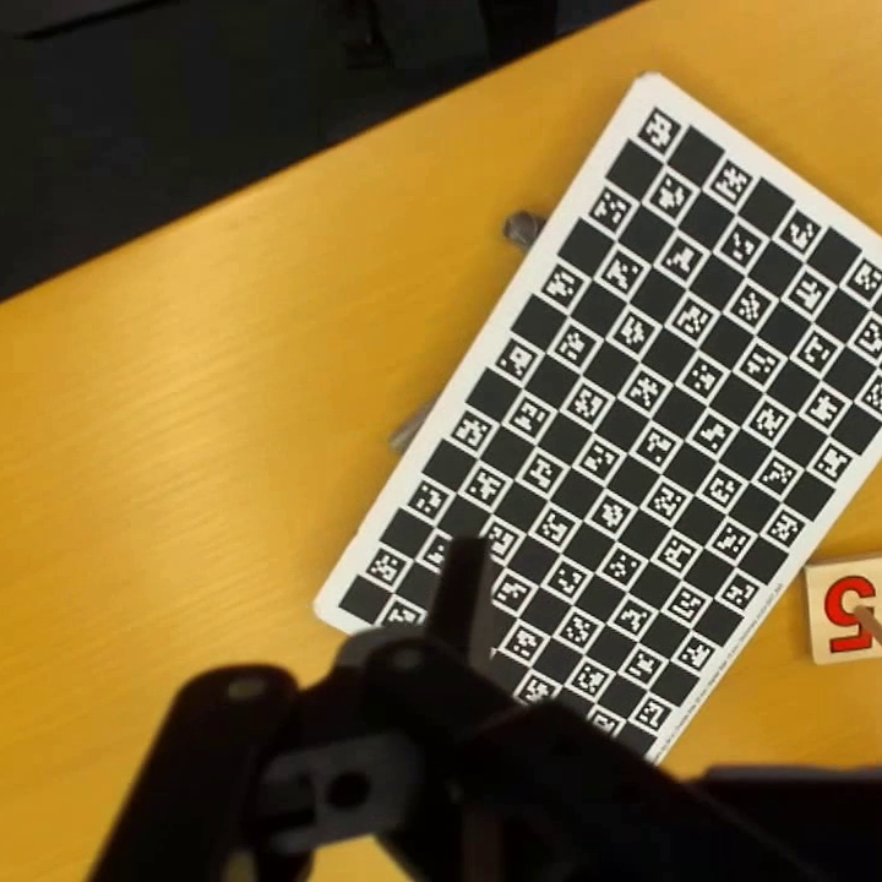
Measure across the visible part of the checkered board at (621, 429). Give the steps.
Physical span: about 19.9 cm
Endpoints: (476, 338), (812, 550)
Span in the image = sqrt((812 - 476)^2 + (550 - 338)^2) = 397 px
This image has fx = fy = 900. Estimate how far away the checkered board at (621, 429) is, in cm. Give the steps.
Depth = focal length * physical span / span in the image = 900 * 19.9 / 397 = 45.1 cm
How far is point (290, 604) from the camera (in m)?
0.464
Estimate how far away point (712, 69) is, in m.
0.411
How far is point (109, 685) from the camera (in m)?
0.471
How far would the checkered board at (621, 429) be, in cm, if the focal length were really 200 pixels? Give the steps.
Depth = focal length * physical span / span in the image = 200 * 19.9 / 397 = 10.0 cm
